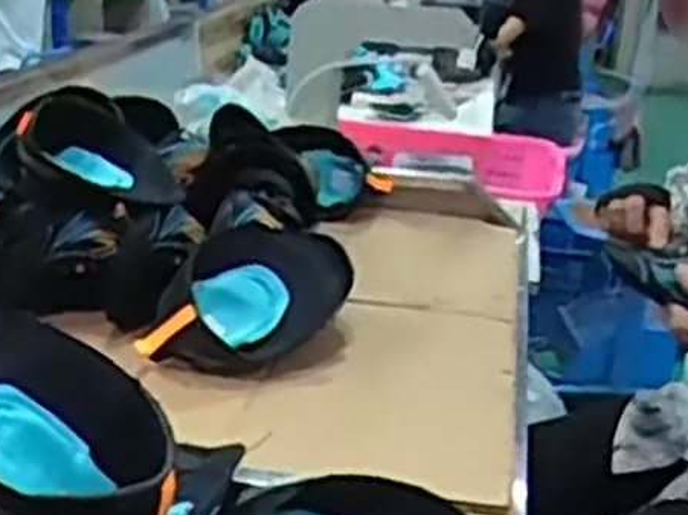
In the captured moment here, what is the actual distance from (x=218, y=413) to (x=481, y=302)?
1.346ft

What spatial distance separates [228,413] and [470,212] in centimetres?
70.9

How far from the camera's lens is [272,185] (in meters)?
1.413

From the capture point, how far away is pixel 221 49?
2.913m

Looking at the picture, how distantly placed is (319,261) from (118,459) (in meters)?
0.487

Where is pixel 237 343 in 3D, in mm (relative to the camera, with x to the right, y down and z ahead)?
(-98, 79, 1104)

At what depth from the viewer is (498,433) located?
1078mm

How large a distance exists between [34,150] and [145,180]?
11.6 centimetres

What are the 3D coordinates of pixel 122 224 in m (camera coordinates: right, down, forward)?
(-0.224, -0.033, 1.206)

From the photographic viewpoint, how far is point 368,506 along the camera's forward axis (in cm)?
74.0

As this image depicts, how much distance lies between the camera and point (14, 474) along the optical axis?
2.179ft

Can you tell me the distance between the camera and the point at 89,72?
244.1 cm

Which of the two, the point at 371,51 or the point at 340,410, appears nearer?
the point at 340,410

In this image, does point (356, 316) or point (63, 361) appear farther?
point (356, 316)

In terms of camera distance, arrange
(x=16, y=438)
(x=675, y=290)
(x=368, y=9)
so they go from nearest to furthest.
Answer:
(x=16, y=438) < (x=675, y=290) < (x=368, y=9)

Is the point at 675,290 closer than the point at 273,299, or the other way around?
the point at 273,299

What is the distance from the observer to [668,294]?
141.1 cm

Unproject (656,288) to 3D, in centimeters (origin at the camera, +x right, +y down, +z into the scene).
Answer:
(36.1, 3.7, 143.1)

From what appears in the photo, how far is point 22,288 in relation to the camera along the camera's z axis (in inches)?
47.05

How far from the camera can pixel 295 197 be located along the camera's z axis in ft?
4.704

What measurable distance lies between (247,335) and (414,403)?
0.165 meters

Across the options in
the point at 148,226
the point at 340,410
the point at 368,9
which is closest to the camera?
the point at 340,410

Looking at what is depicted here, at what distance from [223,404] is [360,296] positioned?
0.279 m
